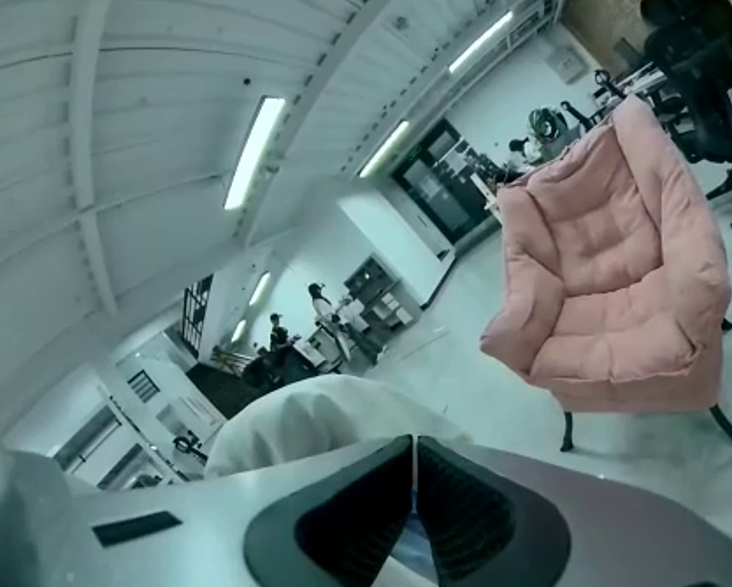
Input: depth check: the point at (297, 303) beyond the point at (373, 72)? (yes/no)
Output: yes
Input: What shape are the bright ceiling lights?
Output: Long, thin rectangles
Input: Is the camera closer to the point at (525, 217) than to the point at (343, 289)? (yes/no)
Output: yes
Input: Tell me which of the point at (301, 257) and the spot at pixel (611, 273) sits nearer to the lens.
Output: the spot at pixel (611, 273)
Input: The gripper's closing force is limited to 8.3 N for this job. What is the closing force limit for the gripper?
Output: 8.3 N
Input: distance between the spot at pixel (611, 273) and the point at (209, 429)?
Output: 6.29 meters
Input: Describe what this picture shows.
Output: A tilted view from a gripper shows a large indoor workspace with a padded seat on a pale floor, people standing near equipment in the background, and long lights on a white ceiling.
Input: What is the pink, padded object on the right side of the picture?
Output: It is a cushioned armchair with dark legs.
